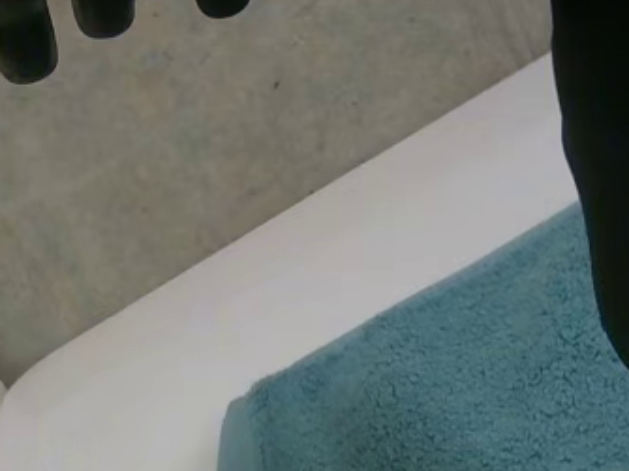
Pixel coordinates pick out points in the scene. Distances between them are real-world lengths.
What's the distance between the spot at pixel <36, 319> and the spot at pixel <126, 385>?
About 21.4 centimetres.
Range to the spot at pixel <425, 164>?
About 59.9 centimetres.
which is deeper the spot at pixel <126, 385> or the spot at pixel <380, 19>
The spot at pixel <380, 19>.
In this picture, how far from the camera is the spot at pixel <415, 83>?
About 67.9 centimetres.
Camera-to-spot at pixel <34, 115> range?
About 62.3 centimetres.
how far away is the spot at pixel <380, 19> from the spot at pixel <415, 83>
About 6.4 centimetres.
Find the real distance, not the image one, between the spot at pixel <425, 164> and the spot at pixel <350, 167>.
About 10.1 centimetres.
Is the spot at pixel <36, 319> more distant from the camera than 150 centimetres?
No.
